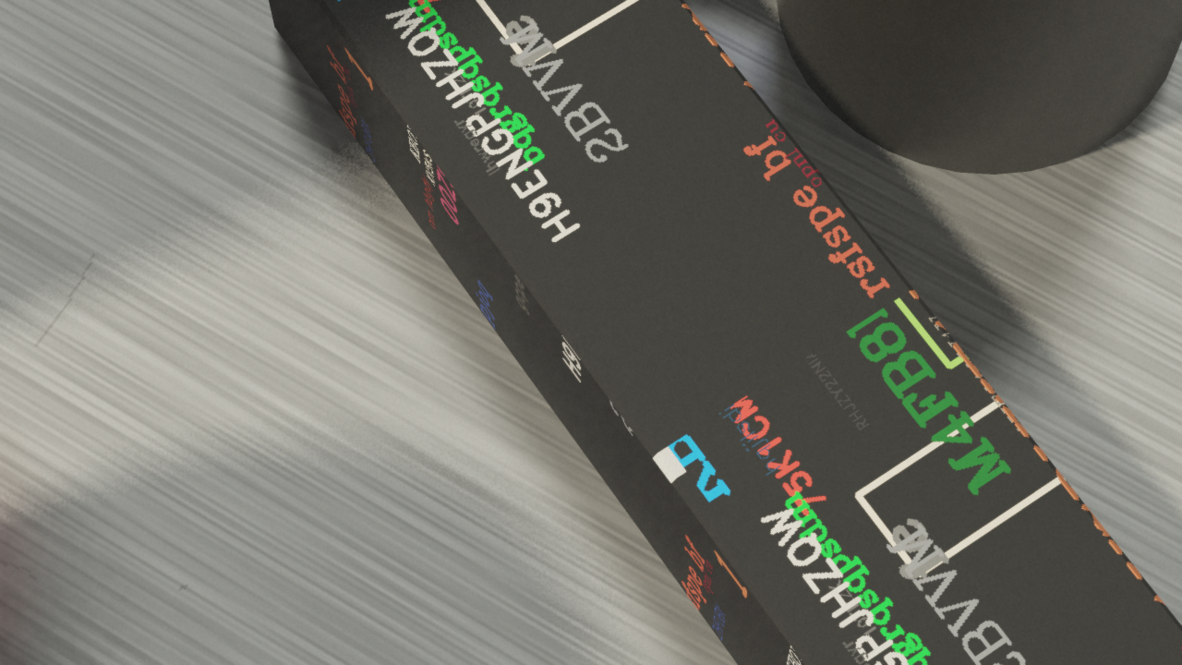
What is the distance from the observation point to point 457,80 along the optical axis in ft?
1.309

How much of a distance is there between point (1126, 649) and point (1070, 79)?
9.0 cm

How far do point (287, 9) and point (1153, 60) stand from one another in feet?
0.436

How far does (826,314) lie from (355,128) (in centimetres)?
9.0

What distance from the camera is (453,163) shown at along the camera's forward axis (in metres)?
0.394

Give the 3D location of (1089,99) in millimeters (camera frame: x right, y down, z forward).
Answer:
(75, -35, 416)

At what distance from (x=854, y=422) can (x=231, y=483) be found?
0.098m

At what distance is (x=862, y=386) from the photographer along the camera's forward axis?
1.247 ft

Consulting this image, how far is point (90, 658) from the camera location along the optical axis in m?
0.403

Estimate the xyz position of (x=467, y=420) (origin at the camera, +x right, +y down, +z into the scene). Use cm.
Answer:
(-1.9, 1.3, 41.8)

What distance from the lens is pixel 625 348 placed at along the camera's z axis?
0.382 meters

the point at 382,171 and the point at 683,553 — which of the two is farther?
the point at 382,171

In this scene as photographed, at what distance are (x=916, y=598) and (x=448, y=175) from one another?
0.294ft

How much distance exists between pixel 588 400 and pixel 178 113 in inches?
3.62

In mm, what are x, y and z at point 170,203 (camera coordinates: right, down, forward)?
(-66, -20, 433)

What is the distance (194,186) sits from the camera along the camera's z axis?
0.434m

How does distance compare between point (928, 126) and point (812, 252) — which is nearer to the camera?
point (812, 252)

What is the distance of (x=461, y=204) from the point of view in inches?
15.54

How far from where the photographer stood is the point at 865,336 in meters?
0.383

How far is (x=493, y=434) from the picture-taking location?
417mm

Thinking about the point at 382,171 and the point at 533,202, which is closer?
the point at 533,202
